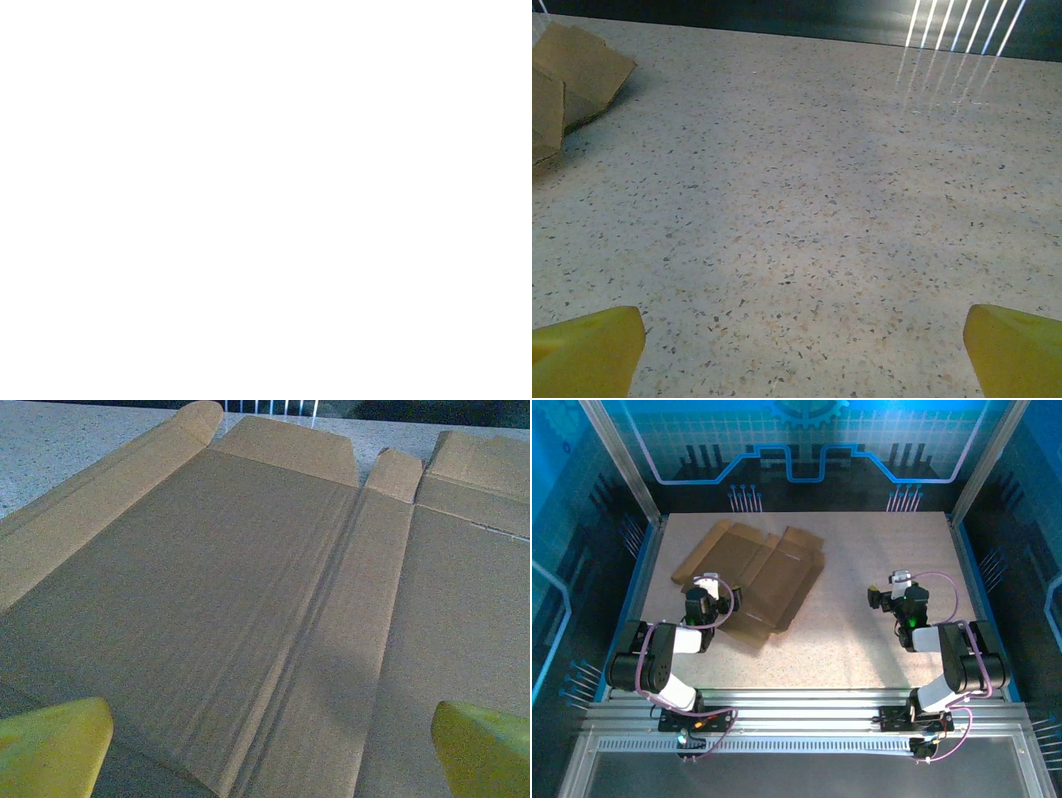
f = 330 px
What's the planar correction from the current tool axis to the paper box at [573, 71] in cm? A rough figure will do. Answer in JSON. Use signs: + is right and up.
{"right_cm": -22, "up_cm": 5}
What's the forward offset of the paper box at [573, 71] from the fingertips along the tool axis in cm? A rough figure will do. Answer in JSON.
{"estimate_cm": 27}
